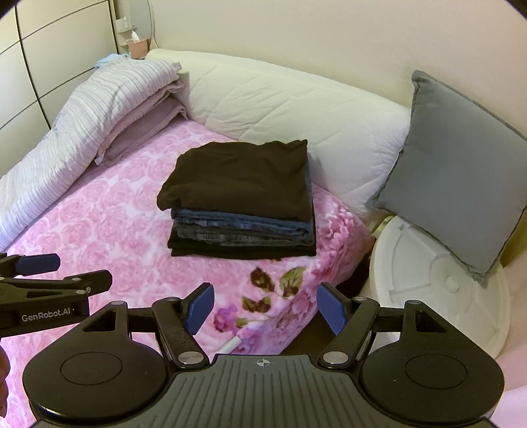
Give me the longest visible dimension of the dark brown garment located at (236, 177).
~0.325 meters

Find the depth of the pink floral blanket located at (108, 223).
~0.643 meters

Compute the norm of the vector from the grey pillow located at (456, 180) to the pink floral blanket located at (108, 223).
~0.964 meters

